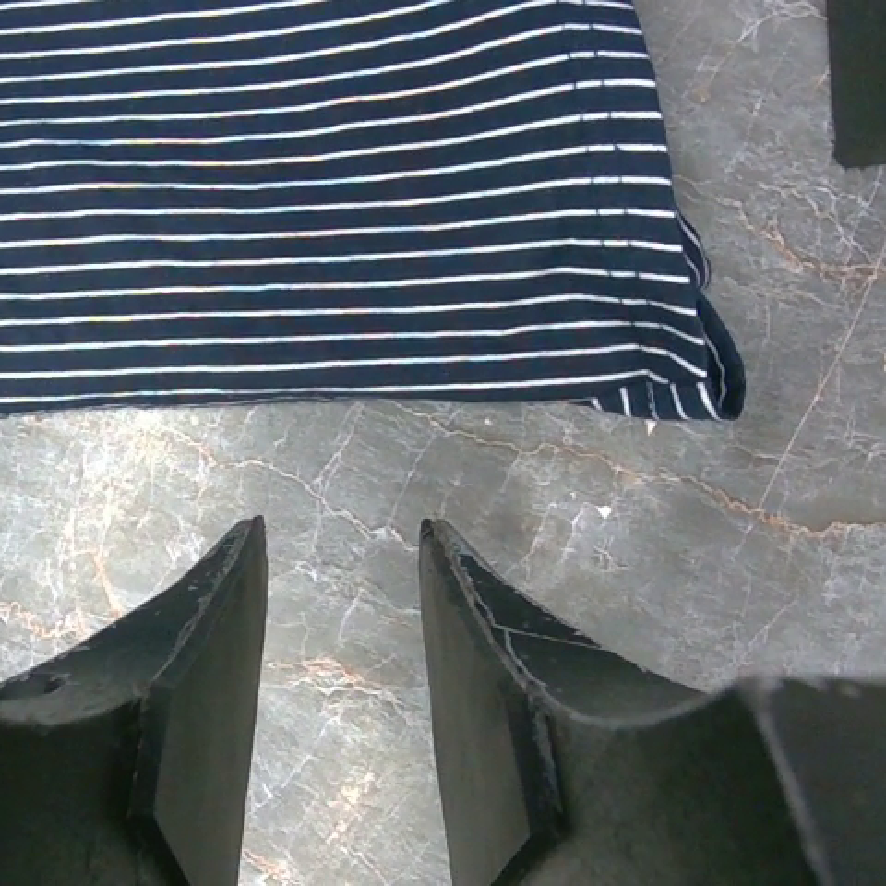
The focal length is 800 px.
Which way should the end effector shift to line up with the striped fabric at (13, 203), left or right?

Left

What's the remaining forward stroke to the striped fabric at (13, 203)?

96 millimeters

